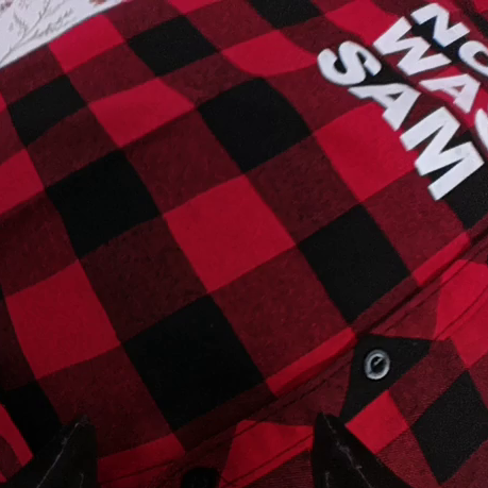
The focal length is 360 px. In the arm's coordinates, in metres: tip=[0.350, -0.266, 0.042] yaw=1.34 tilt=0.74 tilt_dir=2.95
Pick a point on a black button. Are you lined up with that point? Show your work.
Black button: pixel (197, 481)
Spot straight below the gripper: (208, 415)
Error right in the image ≈ -0.005 m
Error up in the image ≈ -0.027 m
Image right, in the arm's axes = (cos(yaw), sin(yaw)) = (cos(1.34), sin(1.34)) = (0.229, 0.973)
Image up, in the arm's axes = (-sin(yaw), cos(yaw)) = (-0.973, 0.229)
Move = error right × image right + error up × image up = -0.005 × (0.229, 0.973) + (-0.027) × (-0.973, 0.229) = (0.025, -0.011) m
Target = tip + move = (0.350, -0.266) + (0.025, -0.011) = (0.375, -0.277) m
Length of the move = √(0.025² + (-0.011)²) = 0.027 m
Lined up (within 0.02 m)? 0.027 ≥ 0.02, so no
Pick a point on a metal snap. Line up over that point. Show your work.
Metal snap: pixel (377, 364)
Spot straight below the gripper: (208, 415)
Error right in the image ≈ 0.067 m
Error up in the image ≈ 0.017 m
Image right, in the arm's axes = (cos(yaw), sin(yaw)) = (cos(1.34), sin(1.34)) = (0.229, 0.973)
Image up, in the arm's axes = (-sin(yaw), cos(yaw)) = (-0.973, 0.229)
Move = error right × image right + error up × image up = 0.067 × (0.229, 0.973) + 0.017 × (-0.973, 0.229) = (-0.001, 0.069) m
Target = tip + move = (0.350, -0.266) + (-0.001, 0.069) = (0.349, -0.197) m
Length of the move = √((-0.001)² + 0.069²) = 0.069 m
Lined up before moving (within 0.02 m)? 0.069 ≥ 0.02, so no
